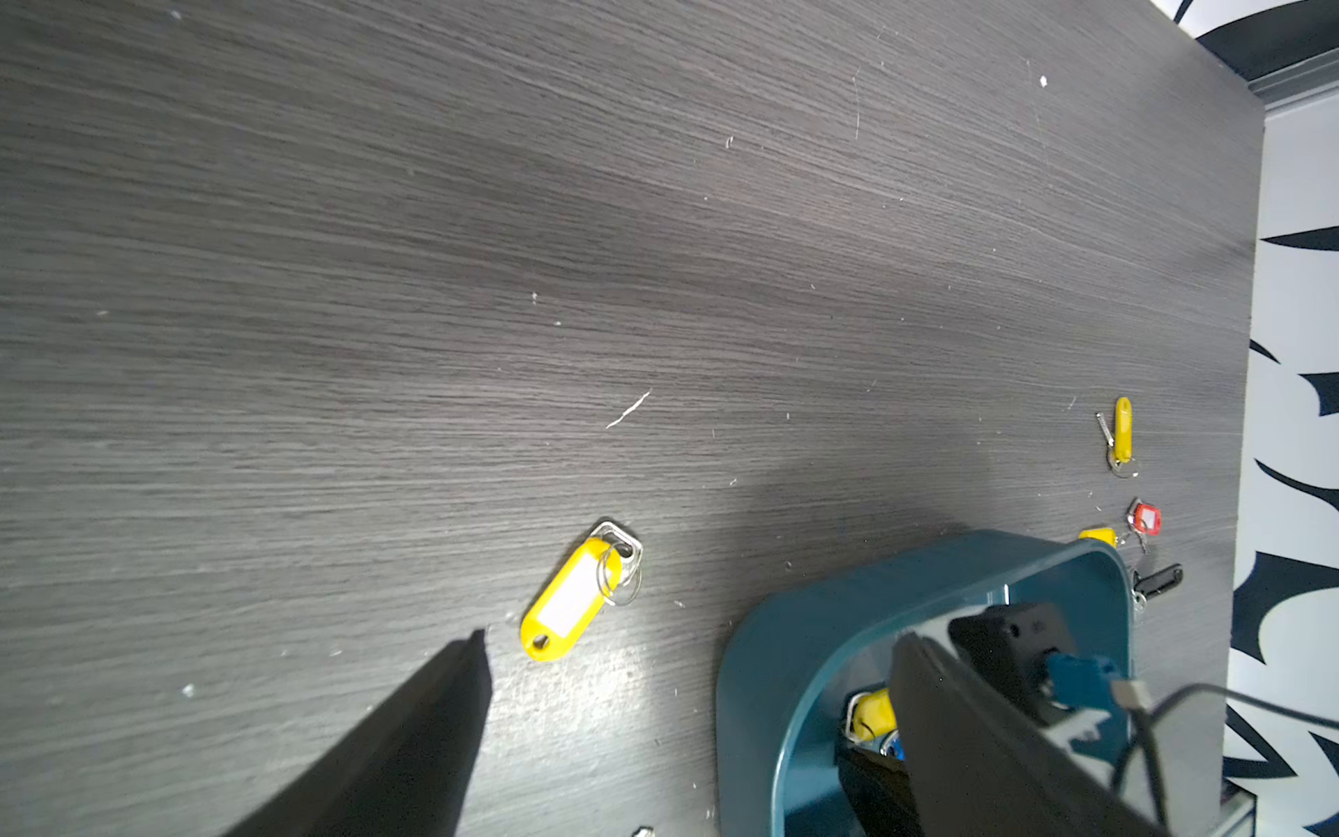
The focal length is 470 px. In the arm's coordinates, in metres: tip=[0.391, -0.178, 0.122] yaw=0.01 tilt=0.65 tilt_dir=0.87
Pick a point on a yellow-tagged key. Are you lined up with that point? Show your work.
Yellow-tagged key: pixel (597, 577)
Going straight down, the gripper lands at: (565, 541)
Error right in the image ≈ 0.012 m
Error up in the image ≈ -0.014 m
Image right, in the arm's axes = (cos(yaw), sin(yaw)) = (cos(0.01), sin(0.01)) = (1.000, 0.010)
Image up, in the arm's axes = (-sin(yaw), cos(yaw)) = (-0.010, 1.000)
Move = error right · image right + error up · image up = 0.012 · (1.000, 0.010) + (-0.014) · (-0.010, 1.000) = (0.012, -0.014) m
New position = tip + move = (0.391, -0.178) + (0.012, -0.014) = (0.403, -0.192) m
Distance to move = √(0.012² + (-0.014)²) = 0.018 m
Lined up (within 0.02 m)? 0.018 < 0.02, so yes
